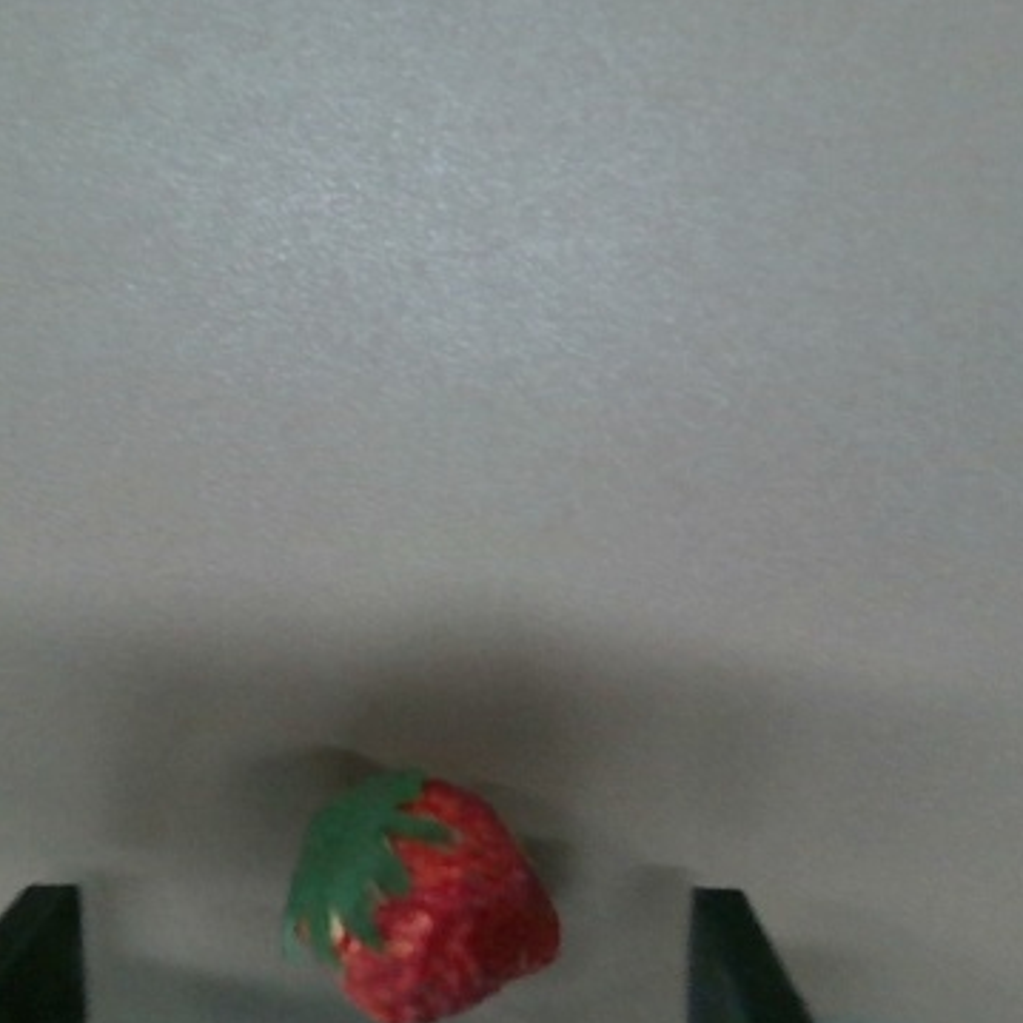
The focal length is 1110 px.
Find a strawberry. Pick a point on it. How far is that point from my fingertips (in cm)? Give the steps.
Where the fingertips would meet: pixel (387, 920), depth ≈ 16.4 cm
Strawberry: pixel (420, 896), depth ≈ 13.3 cm
Ahead = object depth − fingertip depth = 13.3 − 16.4 = -3.1 cm
Right of the fingertips ≈ 0.6 cm
Down from the fingertips ≈ -1.5 cm
Total distance = √(ahead² + right² + down²) = √((-3.1)² + 0.6² + (-1.5)²) = 3.5 cm
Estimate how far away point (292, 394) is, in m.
0.157
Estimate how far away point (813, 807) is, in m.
0.160
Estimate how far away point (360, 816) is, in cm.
14.2
